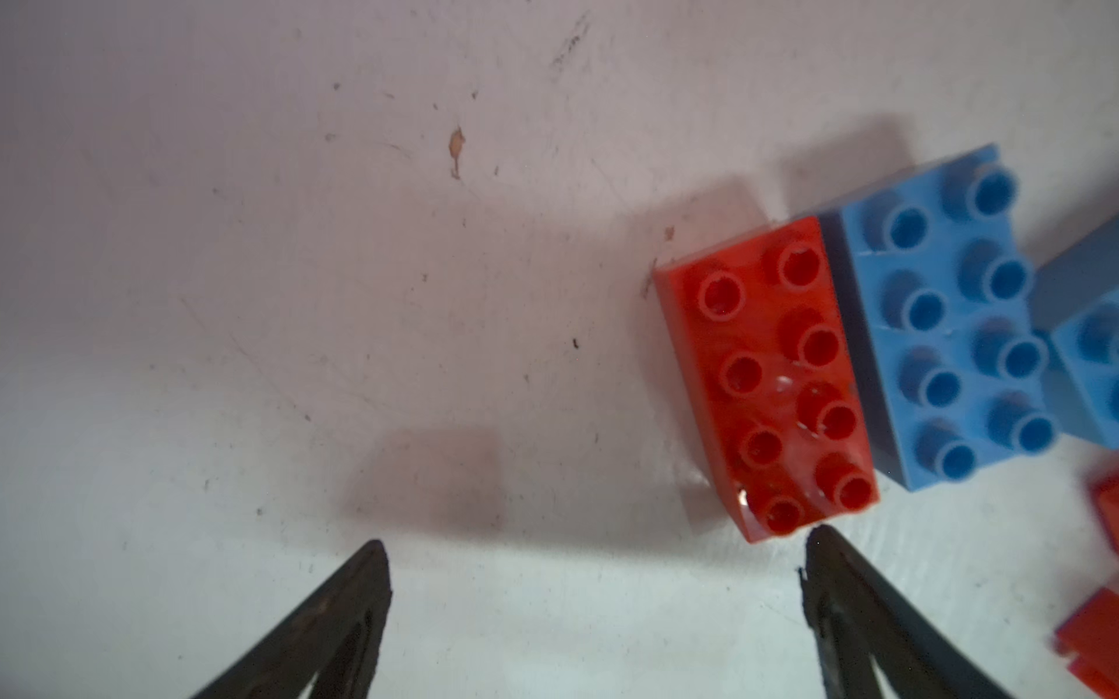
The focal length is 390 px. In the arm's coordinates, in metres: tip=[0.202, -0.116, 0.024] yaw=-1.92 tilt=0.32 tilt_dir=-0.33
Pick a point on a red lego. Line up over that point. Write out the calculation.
Red lego: pixel (748, 299)
Going straight down, the gripper lands at: (559, 520)
Error right in the image ~ 0.041 m
Error up in the image ~ 0.061 m
Image right, in the arm's axes = (cos(yaw), sin(yaw)) = (cos(-1.92), sin(-1.92)) = (-0.342, -0.940)
Image up, in the arm's axes = (-sin(yaw), cos(yaw)) = (0.940, -0.342)
Move = error right * image right + error up * image up = 0.041 * (-0.342, -0.940) + 0.061 * (0.940, -0.342) = (0.043, -0.059) m
Goal = tip + move = (0.202, -0.116) + (0.043, -0.059) = (0.245, -0.175) m
Length of the move = sqrt(0.043**2 + (-0.059)**2) = 0.073 m
Lined up before the move (within 0.02 m)? 0.073 >= 0.02, so no
